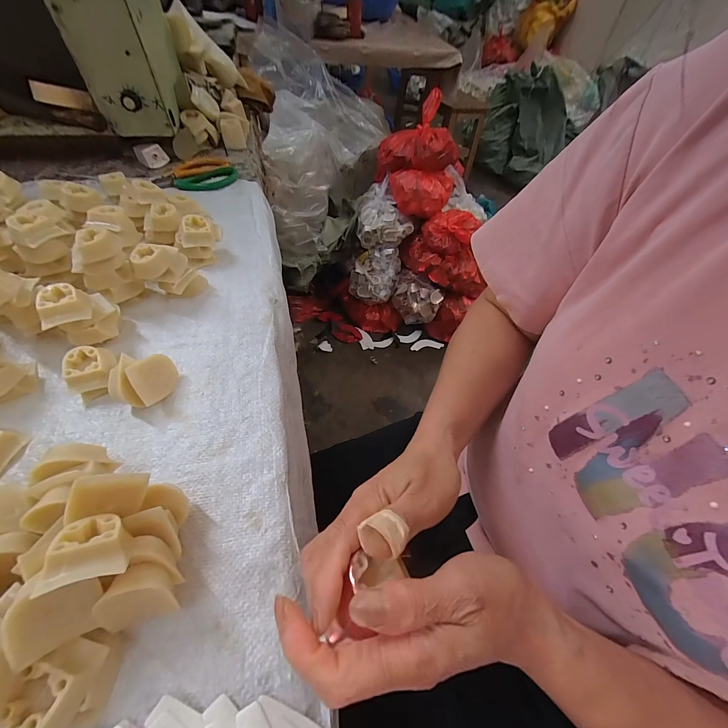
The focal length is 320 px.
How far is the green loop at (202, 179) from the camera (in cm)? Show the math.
Opposite edges: (175, 187), (237, 171)
Real span ≈ 10.6 cm
Span in pixels = √((237 − 175)² + (187 − 171)²) = 64 px
Distance from the camera = focal length × real span ÷ span in pixels = 320 × 10.6 ÷ 64 = 53.0 cm
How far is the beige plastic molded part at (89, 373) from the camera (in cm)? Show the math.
Opposite edges: (61, 362), (117, 362)
Real span ≈ 5.2 cm
Span in pixels = 117 − 61 = 56 px
Distance from the camera = focal length × real span ÷ span in pixels = 320 × 5.2 ÷ 56 = 29.7 cm
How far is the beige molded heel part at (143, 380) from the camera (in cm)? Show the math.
Opposite edges: (108, 380), (179, 380)
Real span ≈ 6.5 cm
Span in pixels = 179 − 108 = 71 px
Distance from the camera = focal length × real span ÷ span in pixels = 320 × 6.5 ÷ 71 = 29.3 cm
